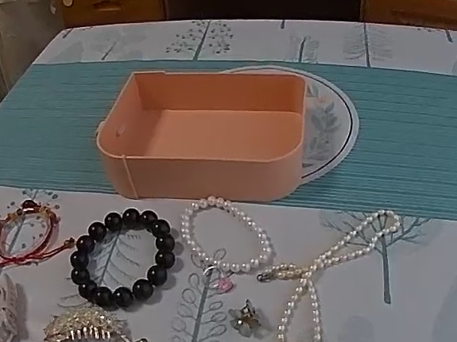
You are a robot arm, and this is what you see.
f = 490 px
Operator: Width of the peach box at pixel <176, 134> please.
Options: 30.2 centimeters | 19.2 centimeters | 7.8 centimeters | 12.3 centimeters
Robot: 19.2 centimeters
